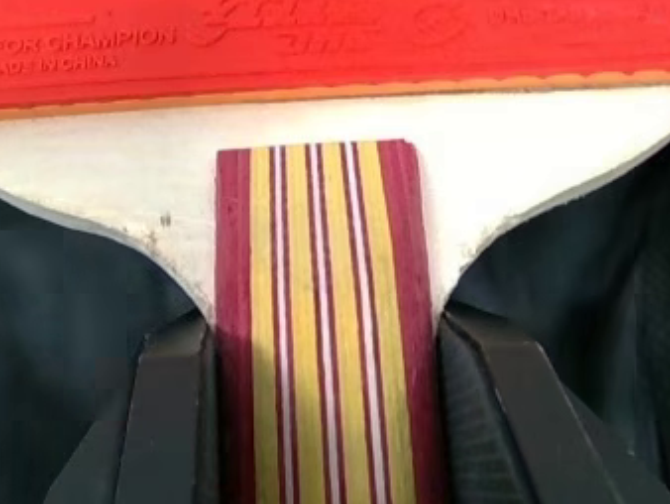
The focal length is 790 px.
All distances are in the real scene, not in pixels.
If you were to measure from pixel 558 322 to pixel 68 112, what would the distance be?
0.267 feet

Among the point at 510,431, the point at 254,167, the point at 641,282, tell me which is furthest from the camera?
the point at 641,282

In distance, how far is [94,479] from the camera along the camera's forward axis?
63mm

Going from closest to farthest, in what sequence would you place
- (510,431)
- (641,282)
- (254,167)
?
(510,431) → (254,167) → (641,282)

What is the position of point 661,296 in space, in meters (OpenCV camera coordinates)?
(0.051, 0.007, 0.131)

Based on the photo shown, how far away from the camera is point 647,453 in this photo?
4.74 inches

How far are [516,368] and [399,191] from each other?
28 millimetres

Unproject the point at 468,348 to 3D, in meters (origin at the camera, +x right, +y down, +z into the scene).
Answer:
(0.013, 0.009, 0.078)

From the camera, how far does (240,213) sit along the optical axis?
9.1 cm

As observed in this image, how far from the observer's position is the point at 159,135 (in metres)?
0.099

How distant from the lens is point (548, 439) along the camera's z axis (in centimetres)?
6.7

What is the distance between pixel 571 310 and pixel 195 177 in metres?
0.067

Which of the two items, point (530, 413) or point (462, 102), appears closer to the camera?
point (530, 413)

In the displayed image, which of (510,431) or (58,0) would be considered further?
(58,0)

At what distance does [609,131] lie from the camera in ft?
0.344

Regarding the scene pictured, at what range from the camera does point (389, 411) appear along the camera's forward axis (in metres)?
0.080

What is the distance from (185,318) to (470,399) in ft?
0.112

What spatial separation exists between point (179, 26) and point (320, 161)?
2.8 cm

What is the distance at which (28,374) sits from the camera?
0.390 feet

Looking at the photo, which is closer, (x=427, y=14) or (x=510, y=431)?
(x=510, y=431)

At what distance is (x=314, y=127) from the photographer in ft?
0.330

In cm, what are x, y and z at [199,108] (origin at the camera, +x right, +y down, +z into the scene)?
(-1.8, -1.9, 10.1)
